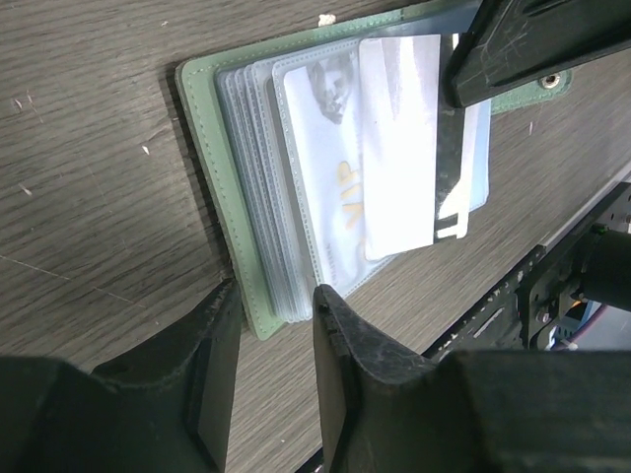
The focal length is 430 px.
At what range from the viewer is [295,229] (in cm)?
14.9

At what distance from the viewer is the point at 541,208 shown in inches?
12.84

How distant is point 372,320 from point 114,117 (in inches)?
6.11

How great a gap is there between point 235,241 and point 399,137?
0.253 ft

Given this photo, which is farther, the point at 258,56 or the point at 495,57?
the point at 495,57

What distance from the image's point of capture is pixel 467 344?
299 millimetres

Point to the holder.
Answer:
(205,148)

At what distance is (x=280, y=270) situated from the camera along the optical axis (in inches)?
6.09

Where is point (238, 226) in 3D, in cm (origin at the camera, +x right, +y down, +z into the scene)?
(-2.6, -0.4, 14.3)

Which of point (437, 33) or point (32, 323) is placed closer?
point (32, 323)

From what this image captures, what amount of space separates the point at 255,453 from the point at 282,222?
0.11 m

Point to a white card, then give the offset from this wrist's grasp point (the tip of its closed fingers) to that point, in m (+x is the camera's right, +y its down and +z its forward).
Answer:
(396, 148), offset (0.046, -0.054, 0.022)

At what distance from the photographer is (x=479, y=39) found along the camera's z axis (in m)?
0.16

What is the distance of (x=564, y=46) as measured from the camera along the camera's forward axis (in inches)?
6.39

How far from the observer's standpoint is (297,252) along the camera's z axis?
0.503 feet

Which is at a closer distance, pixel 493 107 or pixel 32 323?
pixel 32 323

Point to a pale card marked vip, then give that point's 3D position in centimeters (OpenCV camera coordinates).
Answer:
[326, 198], at (0.4, -1.3, 15.3)

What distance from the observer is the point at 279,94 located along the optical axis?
129 mm

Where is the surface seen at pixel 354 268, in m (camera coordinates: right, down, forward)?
(0.015, 0.013, 0.173)

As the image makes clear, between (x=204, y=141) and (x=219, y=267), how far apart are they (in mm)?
47
